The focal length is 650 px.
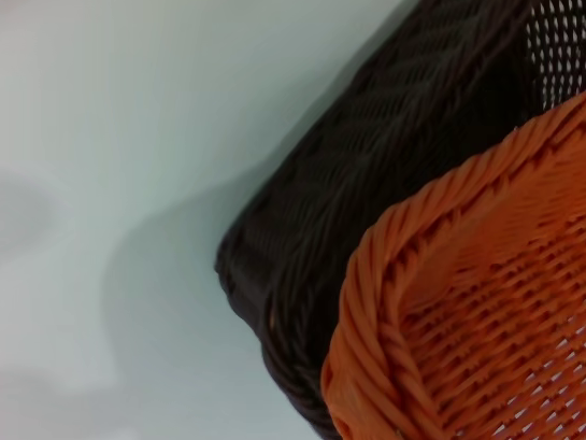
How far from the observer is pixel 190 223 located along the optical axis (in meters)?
0.33

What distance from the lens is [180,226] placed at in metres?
0.32

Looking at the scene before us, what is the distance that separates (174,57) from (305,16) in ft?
0.24

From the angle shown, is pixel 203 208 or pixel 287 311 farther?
pixel 203 208

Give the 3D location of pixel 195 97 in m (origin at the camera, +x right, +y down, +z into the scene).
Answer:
(-0.046, -0.058, 0.305)

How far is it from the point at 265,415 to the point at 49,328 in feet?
0.51

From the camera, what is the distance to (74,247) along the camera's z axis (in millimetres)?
294

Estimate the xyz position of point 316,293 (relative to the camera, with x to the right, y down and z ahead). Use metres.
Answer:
(0.009, 0.028, 0.253)

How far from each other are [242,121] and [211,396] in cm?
15.8

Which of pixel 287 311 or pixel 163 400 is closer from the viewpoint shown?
pixel 287 311

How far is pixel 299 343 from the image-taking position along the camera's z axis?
0.25 metres

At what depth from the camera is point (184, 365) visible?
352 millimetres

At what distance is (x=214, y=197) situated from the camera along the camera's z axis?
328mm

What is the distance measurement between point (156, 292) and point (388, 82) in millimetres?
154

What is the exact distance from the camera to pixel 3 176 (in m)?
0.27

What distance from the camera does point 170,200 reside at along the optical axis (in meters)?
0.32
